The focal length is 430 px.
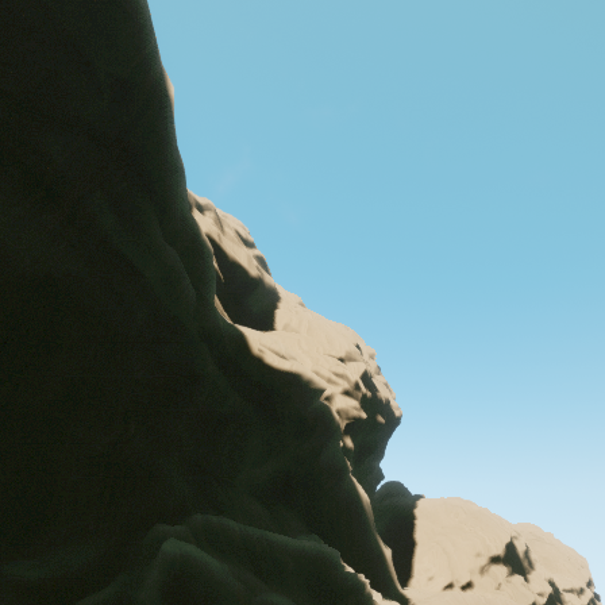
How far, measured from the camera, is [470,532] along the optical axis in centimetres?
4298

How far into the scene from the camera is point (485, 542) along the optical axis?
1646 inches

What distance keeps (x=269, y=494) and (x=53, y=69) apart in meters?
25.3

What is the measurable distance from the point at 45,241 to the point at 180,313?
739 cm

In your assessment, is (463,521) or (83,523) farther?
(463,521)

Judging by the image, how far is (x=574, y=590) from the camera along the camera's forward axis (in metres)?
51.2

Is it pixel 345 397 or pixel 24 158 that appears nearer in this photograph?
pixel 24 158

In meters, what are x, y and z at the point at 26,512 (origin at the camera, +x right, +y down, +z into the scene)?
(-8.61, 6.62, 13.37)

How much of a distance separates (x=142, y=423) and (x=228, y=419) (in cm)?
573

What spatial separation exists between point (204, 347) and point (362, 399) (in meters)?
28.2

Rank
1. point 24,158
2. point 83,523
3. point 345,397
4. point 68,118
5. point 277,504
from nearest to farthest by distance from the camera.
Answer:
point 83,523, point 24,158, point 68,118, point 277,504, point 345,397

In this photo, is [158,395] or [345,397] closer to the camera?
[158,395]

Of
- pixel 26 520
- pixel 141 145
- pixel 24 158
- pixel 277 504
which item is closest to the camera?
pixel 26 520

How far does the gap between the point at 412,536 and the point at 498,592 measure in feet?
30.7

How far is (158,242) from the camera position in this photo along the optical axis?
65.6 ft

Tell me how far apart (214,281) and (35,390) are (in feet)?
50.8

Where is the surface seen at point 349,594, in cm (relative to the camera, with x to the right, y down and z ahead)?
(232, 1456, 2022)

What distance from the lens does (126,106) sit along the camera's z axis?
19.9 m

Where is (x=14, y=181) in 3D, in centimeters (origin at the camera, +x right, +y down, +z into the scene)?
(-923, -378, 1466)

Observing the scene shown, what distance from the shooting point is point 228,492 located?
74.4ft

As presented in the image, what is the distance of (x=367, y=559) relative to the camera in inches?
1304

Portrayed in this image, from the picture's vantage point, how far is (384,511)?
50.3 m

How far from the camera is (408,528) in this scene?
4471 cm
